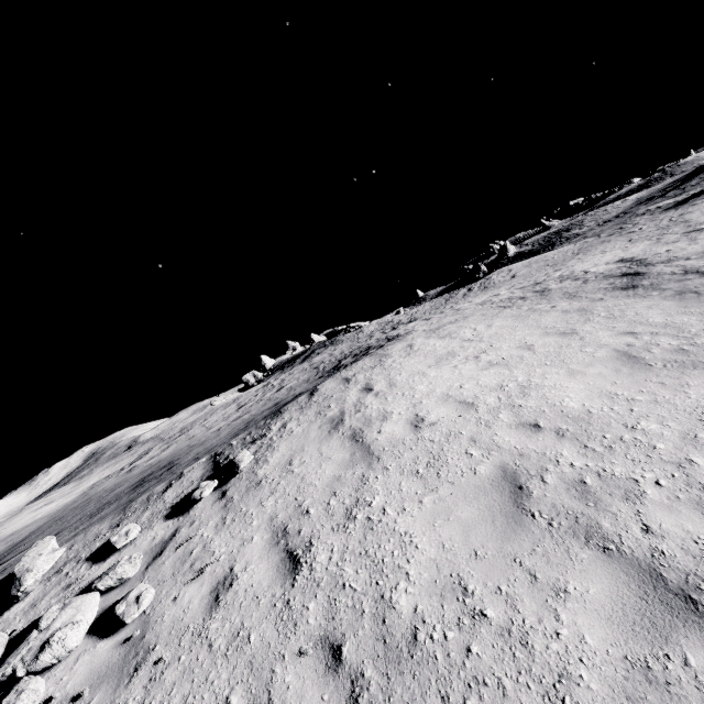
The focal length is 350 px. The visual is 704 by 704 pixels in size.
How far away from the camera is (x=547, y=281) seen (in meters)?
18.8

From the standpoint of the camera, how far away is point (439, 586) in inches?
147

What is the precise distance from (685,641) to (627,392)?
12.6 feet

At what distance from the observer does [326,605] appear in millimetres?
4016

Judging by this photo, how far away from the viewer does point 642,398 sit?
5.36 metres

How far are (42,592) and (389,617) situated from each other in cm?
655

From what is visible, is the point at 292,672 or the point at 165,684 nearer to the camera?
the point at 292,672

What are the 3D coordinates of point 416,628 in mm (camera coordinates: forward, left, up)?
(3438, -628, -2702)

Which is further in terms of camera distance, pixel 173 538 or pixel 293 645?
pixel 173 538

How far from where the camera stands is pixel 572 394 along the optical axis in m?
6.07

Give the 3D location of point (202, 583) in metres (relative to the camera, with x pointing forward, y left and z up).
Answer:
(5.04, 2.13, -3.31)

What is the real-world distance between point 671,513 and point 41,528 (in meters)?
18.2

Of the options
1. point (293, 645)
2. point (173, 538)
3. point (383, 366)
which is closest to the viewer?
point (293, 645)

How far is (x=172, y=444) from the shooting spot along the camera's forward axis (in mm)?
21375

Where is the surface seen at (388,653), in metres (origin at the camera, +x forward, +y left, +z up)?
(3.33, -0.35, -2.86)

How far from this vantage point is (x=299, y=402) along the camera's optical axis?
1009 cm

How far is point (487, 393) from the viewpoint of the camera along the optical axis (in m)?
7.06

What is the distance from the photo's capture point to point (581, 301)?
1147cm

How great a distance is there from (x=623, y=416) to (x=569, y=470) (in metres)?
1.40

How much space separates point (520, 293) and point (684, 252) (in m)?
6.38

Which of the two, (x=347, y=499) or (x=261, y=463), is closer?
(x=347, y=499)

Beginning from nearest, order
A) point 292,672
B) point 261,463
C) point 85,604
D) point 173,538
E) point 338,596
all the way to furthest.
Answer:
point 292,672, point 338,596, point 85,604, point 173,538, point 261,463

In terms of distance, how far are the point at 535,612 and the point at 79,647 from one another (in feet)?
19.3
